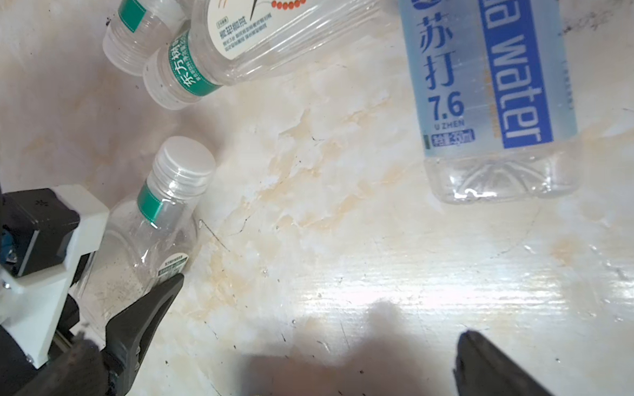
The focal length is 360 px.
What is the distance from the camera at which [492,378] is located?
0.297 feet

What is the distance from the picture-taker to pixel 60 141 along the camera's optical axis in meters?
0.340

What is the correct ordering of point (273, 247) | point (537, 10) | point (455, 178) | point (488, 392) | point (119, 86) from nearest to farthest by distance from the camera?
1. point (488, 392)
2. point (537, 10)
3. point (455, 178)
4. point (273, 247)
5. point (119, 86)

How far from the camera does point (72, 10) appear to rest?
291mm

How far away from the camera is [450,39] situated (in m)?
0.143

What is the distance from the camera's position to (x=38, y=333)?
0.198 metres

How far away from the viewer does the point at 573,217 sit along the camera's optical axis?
19.8 cm

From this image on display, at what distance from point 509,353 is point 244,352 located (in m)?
0.187

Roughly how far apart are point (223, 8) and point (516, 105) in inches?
5.48

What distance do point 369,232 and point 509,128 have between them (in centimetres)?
11.3

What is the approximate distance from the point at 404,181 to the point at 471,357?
133 mm

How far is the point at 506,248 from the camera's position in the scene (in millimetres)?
213

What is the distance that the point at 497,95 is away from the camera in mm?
143

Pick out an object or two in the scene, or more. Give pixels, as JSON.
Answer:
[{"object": "soda-water bottle", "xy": [481, 52]}]

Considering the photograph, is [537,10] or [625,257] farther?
[625,257]

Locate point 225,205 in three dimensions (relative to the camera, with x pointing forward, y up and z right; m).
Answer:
(0.278, -0.004, -0.072)

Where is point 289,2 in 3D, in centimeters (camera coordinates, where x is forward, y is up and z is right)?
(15.9, 8.5, -1.3)

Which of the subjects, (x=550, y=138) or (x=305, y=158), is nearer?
(x=550, y=138)
